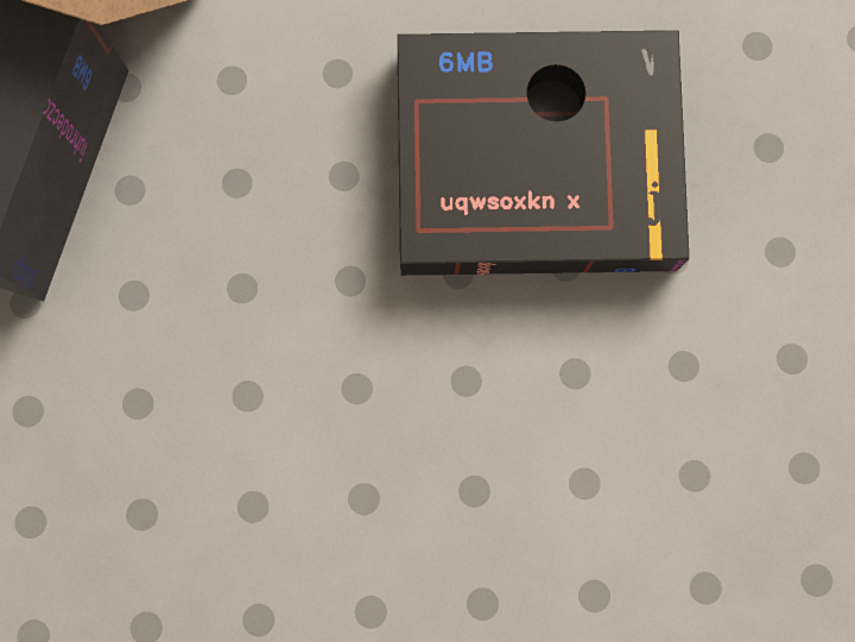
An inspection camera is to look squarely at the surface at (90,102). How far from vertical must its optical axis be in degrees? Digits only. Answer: 90
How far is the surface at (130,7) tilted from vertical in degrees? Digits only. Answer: 0
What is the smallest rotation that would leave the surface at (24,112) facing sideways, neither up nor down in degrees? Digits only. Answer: 90
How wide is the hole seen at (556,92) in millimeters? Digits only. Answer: 20
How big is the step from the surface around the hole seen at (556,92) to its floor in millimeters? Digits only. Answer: 16
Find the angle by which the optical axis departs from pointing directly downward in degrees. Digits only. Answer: 9
